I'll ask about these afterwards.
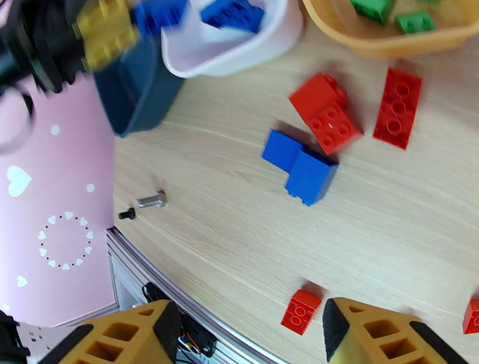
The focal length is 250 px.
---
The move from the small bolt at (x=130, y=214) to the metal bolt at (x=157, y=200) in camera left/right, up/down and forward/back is 8.8 cm to the right, 3.2 cm up and 7.7 cm back.
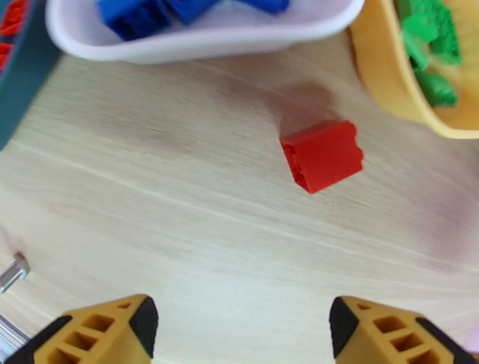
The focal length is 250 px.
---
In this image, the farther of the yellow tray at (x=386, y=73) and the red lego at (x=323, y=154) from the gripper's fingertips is the yellow tray.
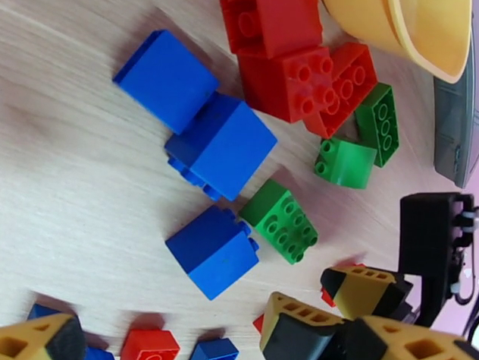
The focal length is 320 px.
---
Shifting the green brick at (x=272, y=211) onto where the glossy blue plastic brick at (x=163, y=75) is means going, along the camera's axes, 5.8 cm to the left, 6.3 cm up and 6.3 cm back.
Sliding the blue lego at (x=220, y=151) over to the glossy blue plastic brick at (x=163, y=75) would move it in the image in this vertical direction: up.
